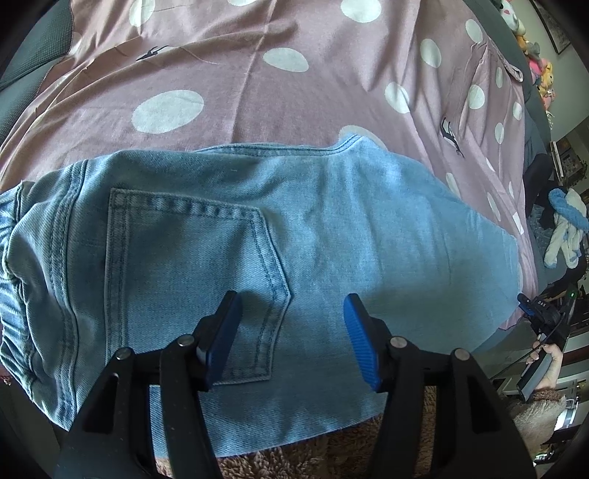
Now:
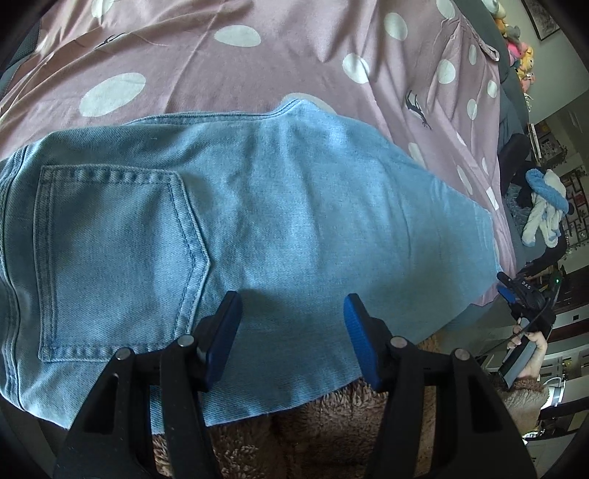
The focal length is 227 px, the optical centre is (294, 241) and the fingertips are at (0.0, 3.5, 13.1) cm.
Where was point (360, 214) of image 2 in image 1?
[412, 249]
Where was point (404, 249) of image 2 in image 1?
[446, 280]
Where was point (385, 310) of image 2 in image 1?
[426, 336]
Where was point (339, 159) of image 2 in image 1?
[394, 196]
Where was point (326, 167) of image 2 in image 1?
[384, 204]
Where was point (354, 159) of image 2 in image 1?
[406, 195]
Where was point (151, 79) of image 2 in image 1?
[209, 99]
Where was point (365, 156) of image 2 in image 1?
[415, 192]
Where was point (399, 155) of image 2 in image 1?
[442, 191]
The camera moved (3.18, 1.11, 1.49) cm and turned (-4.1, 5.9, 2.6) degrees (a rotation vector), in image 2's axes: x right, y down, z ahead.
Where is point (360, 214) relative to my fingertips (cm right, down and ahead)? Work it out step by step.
Match in image 1: (412, 249)
Lens distortion: too large to triangulate
Depth ≈ 17.5 cm
Right of the camera ≈ 5.3 cm
Down from the camera ≈ -2.1 cm
Offset = (right, down, depth) - fingertips = (5.3, -2.1, 17.5) - (0.0, 3.5, 13.1) = (5.3, -5.6, 4.4) cm
Would the fingertips close on that exact spot? no
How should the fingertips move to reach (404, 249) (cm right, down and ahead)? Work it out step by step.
Match in image 1: (446, 280)
Lens distortion: too large to triangulate
Depth ≈ 18.7 cm
Right of the camera ≈ 9.9 cm
Down from the camera ≈ 0.7 cm
Offset = (right, down, depth) - fingertips = (9.9, 0.7, 18.7) - (0.0, 3.5, 13.1) = (9.9, -2.8, 5.6) cm
Would the fingertips close on that exact spot? no
